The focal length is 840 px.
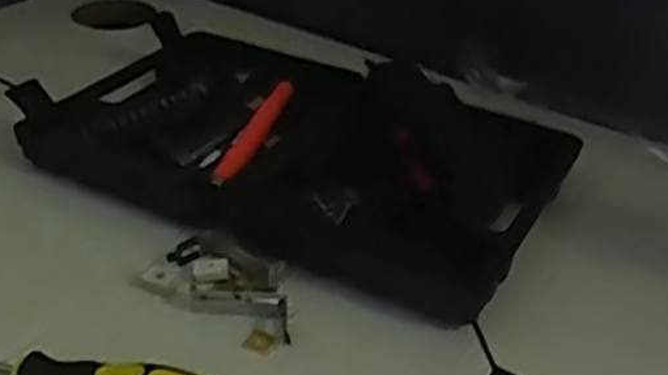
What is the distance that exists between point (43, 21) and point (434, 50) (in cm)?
39.1

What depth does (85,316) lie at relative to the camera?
464 millimetres

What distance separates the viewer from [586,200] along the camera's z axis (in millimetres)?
581

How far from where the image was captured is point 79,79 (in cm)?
69.1

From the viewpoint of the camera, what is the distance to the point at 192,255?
496mm

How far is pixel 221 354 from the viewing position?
1.417 feet

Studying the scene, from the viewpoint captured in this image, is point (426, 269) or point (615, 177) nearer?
point (426, 269)

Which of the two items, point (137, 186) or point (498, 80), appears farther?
point (498, 80)

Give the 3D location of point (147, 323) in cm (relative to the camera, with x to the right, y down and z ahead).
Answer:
(-10.1, 7.3, 45.2)

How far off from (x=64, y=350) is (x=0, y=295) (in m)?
0.07

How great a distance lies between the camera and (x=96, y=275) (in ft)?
1.61

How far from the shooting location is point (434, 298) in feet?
1.50

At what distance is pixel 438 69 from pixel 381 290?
34.3cm

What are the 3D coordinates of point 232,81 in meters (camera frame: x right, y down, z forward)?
(-0.083, -0.086, 0.681)

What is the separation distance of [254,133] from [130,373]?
235 millimetres

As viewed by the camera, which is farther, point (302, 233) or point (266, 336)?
point (302, 233)

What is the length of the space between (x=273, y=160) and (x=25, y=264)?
0.17m

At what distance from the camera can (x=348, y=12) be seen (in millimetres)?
864

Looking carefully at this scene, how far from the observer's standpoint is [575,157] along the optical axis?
0.59 meters

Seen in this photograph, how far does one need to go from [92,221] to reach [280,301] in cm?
15.1

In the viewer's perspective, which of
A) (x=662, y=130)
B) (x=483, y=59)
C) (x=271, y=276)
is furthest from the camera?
(x=483, y=59)

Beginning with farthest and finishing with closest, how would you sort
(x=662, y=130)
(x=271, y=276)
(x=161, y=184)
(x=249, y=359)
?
1. (x=662, y=130)
2. (x=161, y=184)
3. (x=271, y=276)
4. (x=249, y=359)

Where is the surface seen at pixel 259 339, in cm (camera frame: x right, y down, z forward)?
(-3.9, 8.0, 44.2)
